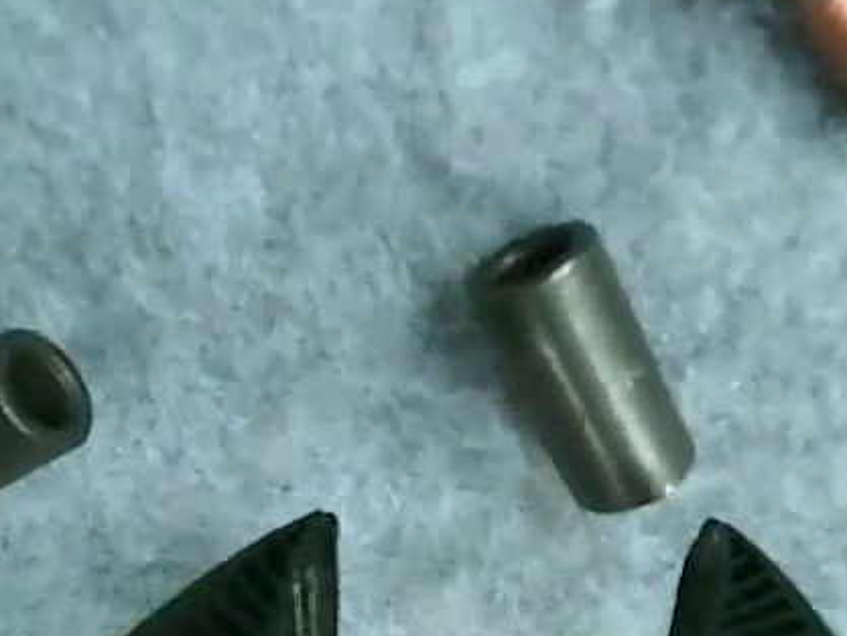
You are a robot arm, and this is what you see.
the dark sleeve tip-to-tip length: 38mm
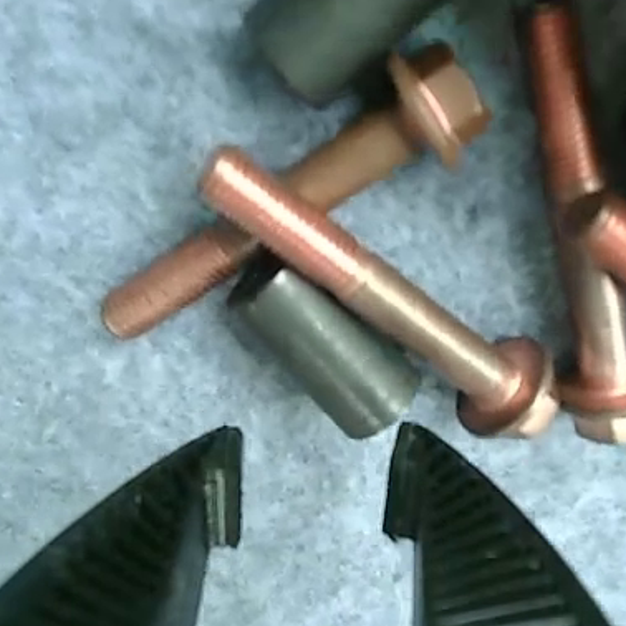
the grey sleeve tip-to-tip length: 37mm
